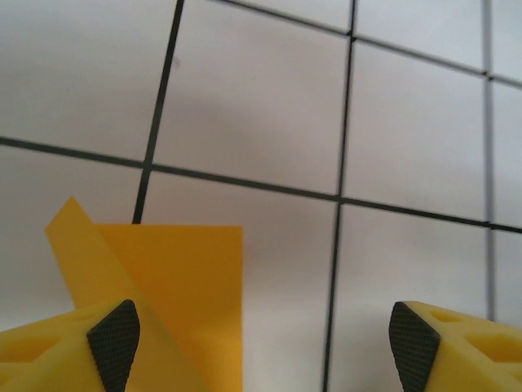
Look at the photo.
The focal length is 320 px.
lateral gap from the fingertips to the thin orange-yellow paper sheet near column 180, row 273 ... left by 3.4 cm
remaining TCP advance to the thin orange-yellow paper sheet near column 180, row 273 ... 3.7 cm
